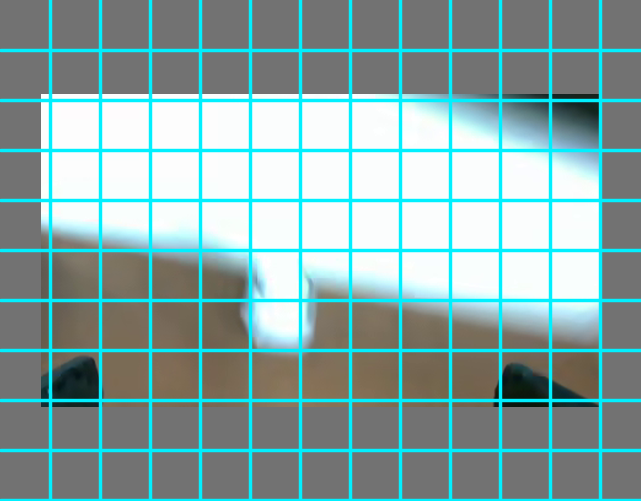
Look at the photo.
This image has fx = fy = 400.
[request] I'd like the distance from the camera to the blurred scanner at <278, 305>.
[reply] Estimated at 60.3 centimetres.
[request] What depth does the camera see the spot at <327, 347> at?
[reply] Looks like 67.3 centimetres.
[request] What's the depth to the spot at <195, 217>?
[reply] It's about 60.7 centimetres away.
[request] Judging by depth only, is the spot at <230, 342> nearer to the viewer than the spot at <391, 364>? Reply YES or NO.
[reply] YES
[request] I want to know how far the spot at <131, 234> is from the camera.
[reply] 62.5 centimetres, roughly.
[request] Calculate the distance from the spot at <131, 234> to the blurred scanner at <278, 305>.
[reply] I get 26.5 centimetres.
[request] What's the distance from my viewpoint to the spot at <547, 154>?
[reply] The camera is 57.8 centimetres from the spot at <547, 154>.
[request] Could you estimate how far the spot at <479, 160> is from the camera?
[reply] It's about 56.9 centimetres away.
